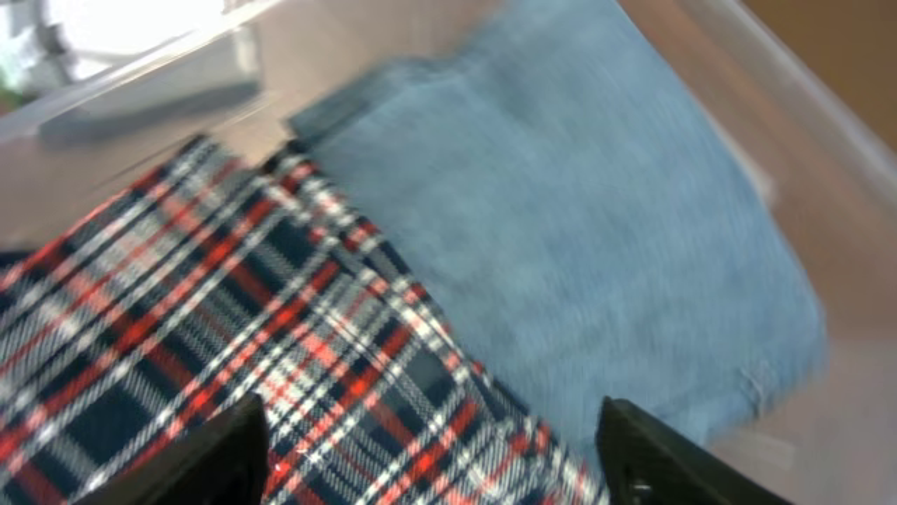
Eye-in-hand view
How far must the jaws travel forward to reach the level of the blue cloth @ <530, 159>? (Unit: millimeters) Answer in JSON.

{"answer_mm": 136}

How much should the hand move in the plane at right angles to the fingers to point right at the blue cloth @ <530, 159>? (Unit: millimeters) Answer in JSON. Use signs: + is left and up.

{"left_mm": -39, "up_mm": 23}

